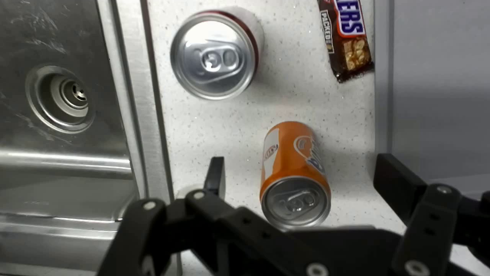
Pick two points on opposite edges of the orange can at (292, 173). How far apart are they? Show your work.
Physical span ~ 5.0 cm
Endpoints: (261, 179), (323, 169)
Apparent span = sqrt((323 - 261)**2 + (179 - 169)**2) = 63 px
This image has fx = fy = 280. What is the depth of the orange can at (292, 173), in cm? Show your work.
Distance from the camera = focal length * physical span / apparent span = 280 * 5.0 / 63 = 22.2 cm
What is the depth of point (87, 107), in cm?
49.8
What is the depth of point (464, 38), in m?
0.247
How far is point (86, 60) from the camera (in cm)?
43.1
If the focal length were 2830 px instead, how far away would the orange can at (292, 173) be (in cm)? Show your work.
Distance from the camera = focal length * physical span / apparent span = 2830 * 5.0 / 63 = 224.6 cm
